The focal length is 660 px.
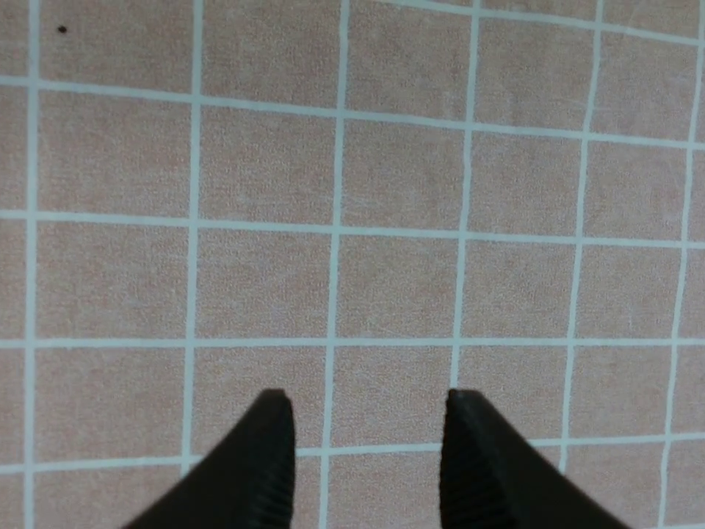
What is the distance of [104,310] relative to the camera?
0.694 ft

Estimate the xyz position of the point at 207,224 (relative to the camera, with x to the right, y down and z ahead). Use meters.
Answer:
(-0.048, -0.013, 0.218)

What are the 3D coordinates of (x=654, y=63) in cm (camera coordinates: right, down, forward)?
(11.5, -7.6, 25.4)

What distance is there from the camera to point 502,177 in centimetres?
24.3

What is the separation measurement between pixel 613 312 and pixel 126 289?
0.594ft

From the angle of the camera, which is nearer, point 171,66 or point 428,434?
point 171,66

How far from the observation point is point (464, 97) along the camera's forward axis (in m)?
0.24

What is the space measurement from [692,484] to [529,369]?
9.4 centimetres

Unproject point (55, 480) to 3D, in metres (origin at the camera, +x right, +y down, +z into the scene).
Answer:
(-0.094, 0.069, 0.212)

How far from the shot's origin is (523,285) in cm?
25.0

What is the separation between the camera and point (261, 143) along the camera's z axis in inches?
8.68

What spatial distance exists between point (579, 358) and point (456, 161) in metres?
0.09

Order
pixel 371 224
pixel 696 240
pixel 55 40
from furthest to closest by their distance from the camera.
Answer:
1. pixel 696 240
2. pixel 371 224
3. pixel 55 40

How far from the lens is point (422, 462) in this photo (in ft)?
0.81

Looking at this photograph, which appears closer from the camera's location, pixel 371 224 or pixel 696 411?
pixel 371 224

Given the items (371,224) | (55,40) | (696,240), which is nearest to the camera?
(55,40)

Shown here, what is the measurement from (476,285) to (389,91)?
7.7 centimetres

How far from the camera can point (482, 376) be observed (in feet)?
0.82

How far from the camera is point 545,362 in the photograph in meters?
0.26

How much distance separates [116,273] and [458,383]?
0.13m

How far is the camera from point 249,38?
0.22 meters

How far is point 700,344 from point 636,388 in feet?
0.11
